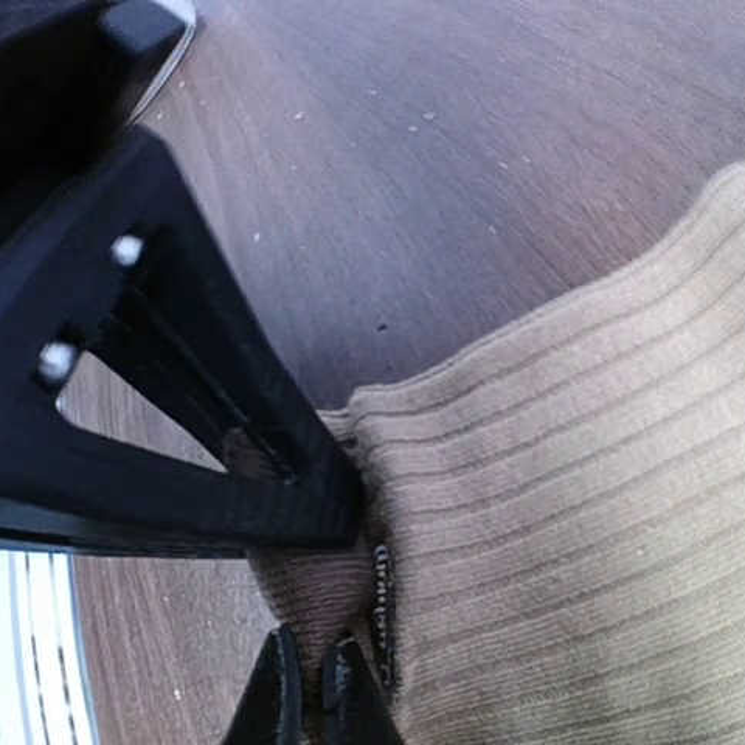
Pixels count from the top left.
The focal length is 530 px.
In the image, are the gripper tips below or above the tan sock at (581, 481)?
below

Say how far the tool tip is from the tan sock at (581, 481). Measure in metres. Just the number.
0.059

